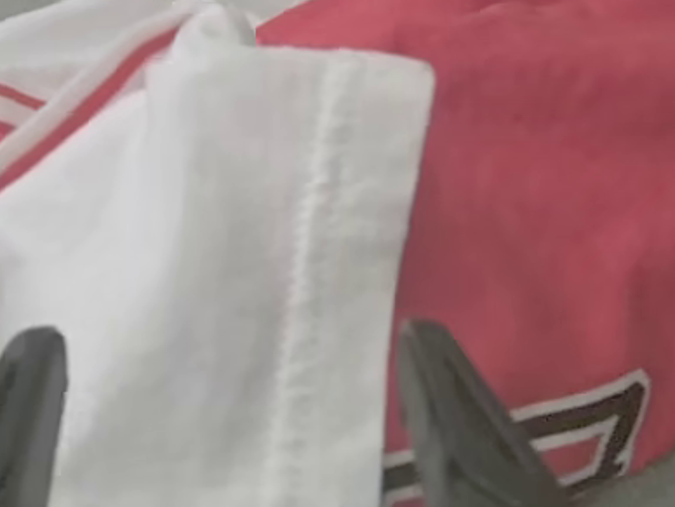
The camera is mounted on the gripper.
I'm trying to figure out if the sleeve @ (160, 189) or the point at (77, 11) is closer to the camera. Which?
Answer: The sleeve @ (160, 189), by the look of it.
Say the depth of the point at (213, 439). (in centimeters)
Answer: I'd say 12.4 centimeters.
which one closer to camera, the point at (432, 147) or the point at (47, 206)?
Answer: The closer one is the point at (47, 206).
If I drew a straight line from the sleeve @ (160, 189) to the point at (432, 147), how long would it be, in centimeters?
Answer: Roughly 6.3 centimeters.
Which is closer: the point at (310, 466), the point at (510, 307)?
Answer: the point at (310, 466)
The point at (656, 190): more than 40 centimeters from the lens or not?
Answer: no
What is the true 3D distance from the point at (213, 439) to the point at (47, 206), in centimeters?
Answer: I get 4.9 centimeters.
